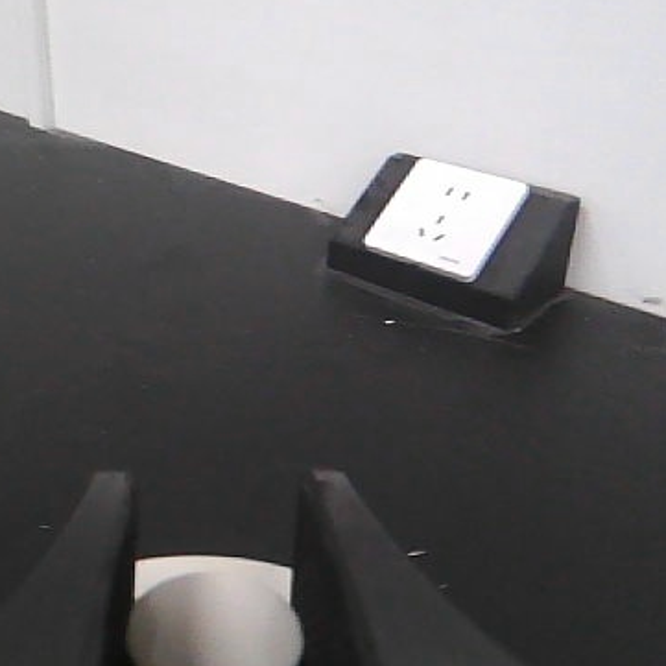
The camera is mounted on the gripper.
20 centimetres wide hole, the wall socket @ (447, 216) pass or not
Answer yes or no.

yes

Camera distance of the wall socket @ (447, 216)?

The estimated depth of the wall socket @ (447, 216) from the camera is 63.4 centimetres.

